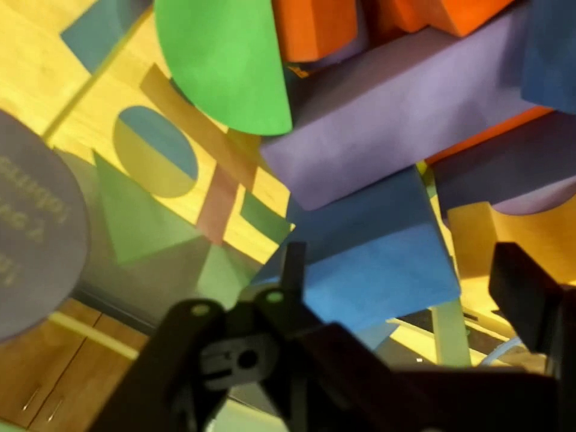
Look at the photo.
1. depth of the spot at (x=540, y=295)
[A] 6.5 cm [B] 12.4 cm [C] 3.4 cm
B
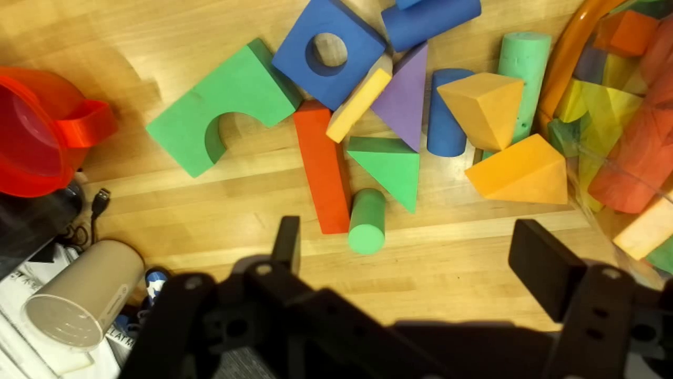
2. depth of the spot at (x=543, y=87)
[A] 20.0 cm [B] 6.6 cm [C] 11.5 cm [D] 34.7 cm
D
